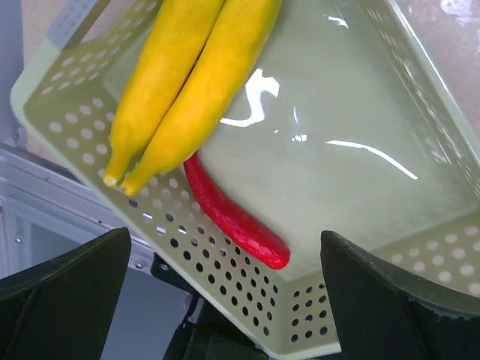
The basket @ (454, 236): still ahead of the fingertips after they advance 0.08 m in the direction they face? True or false?
=> False
The basket is on the left or the right of the end effector?
=> Right
